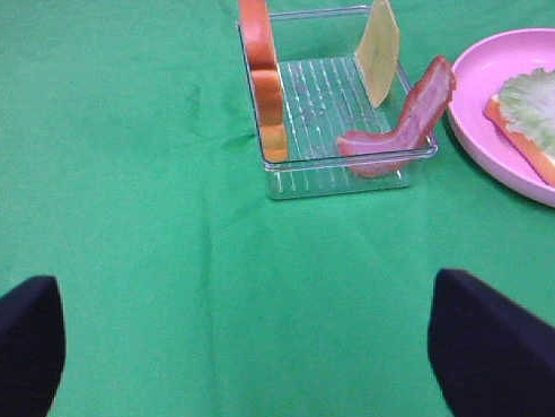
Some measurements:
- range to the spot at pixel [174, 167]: 46 cm
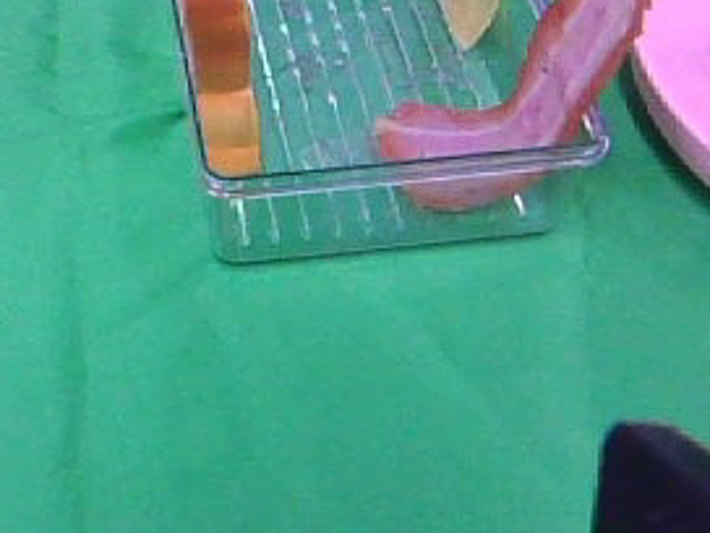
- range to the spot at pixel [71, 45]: 50 cm
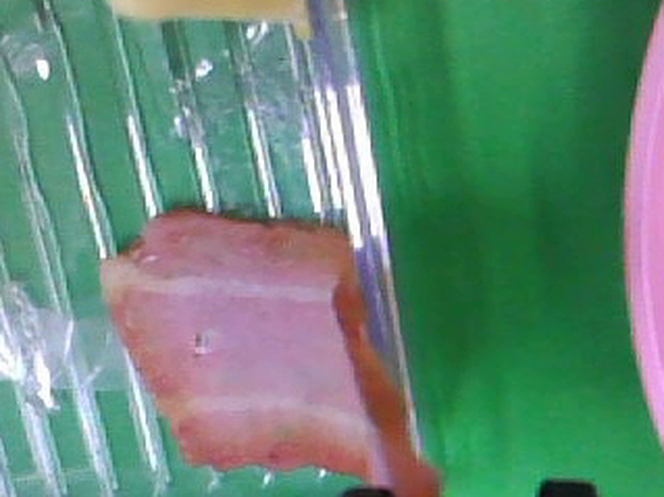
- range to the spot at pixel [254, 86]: 18 cm
